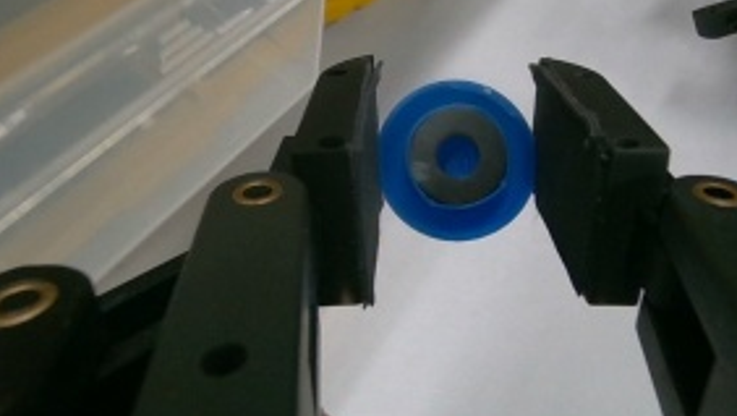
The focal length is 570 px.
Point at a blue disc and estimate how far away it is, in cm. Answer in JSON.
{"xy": [456, 187], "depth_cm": 11.5}
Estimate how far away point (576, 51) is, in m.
0.394
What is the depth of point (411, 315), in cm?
27.9
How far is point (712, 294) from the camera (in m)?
0.064
